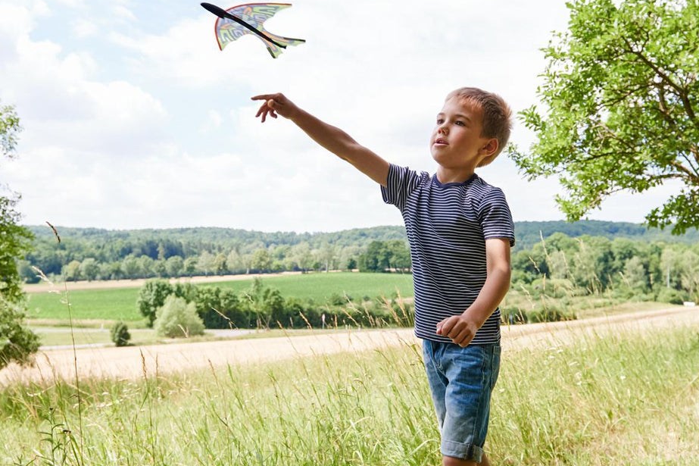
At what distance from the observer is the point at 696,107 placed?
8.27 m

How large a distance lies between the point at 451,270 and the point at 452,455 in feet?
2.22

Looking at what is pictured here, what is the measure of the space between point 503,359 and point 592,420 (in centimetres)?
99

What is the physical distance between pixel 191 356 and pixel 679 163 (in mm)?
7128

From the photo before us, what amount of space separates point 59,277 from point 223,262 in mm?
36780

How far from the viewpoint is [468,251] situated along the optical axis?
92.4 inches

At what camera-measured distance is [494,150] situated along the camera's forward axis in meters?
2.56

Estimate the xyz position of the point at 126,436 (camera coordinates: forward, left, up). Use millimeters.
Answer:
(3613, 1338, -1214)

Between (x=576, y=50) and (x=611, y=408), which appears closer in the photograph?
(x=611, y=408)

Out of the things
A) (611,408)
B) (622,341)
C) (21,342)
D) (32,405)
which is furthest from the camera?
(21,342)

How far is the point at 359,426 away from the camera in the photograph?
3766 mm

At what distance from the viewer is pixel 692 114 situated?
855 centimetres

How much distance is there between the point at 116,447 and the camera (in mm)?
3556

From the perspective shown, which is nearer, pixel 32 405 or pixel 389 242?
pixel 32 405

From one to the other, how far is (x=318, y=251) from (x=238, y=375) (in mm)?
47845

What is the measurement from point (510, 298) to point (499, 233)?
4709 millimetres

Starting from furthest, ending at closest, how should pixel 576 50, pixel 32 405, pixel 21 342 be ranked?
pixel 21 342, pixel 576 50, pixel 32 405

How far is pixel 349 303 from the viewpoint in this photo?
4.94 m

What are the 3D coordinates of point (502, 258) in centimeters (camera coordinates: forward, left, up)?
(216, -55, -9)

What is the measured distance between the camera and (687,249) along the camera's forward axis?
74.4ft

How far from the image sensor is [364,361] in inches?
188

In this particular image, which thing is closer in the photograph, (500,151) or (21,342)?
(500,151)

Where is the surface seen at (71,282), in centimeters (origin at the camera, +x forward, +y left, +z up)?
(344, 161, -28)
